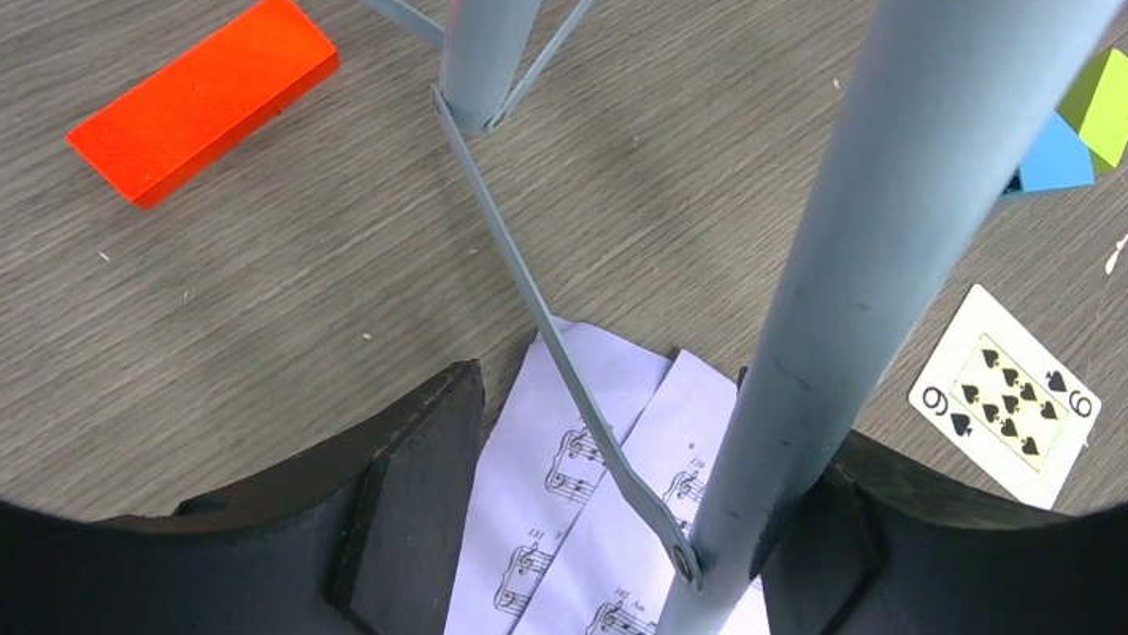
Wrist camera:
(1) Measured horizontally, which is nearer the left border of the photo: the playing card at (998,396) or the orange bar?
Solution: the orange bar
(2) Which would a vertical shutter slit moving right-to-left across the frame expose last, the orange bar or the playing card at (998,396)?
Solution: the orange bar
